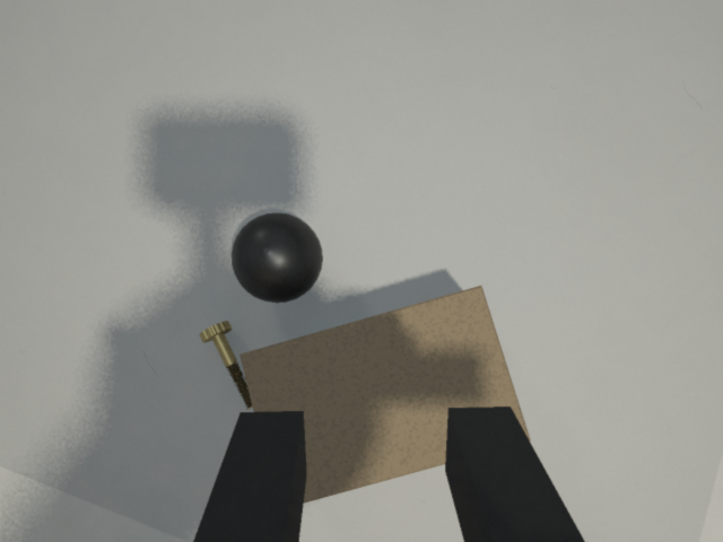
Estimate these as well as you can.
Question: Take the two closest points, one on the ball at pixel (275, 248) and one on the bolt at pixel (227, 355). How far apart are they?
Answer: 0.020m

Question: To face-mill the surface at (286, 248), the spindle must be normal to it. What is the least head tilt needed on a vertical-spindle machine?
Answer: 23 degrees

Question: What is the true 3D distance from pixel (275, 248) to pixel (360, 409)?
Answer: 0.071m

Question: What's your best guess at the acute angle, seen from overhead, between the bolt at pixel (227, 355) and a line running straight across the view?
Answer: 62 degrees

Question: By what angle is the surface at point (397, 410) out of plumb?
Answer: 90 degrees

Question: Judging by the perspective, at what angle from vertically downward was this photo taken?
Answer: 8 degrees

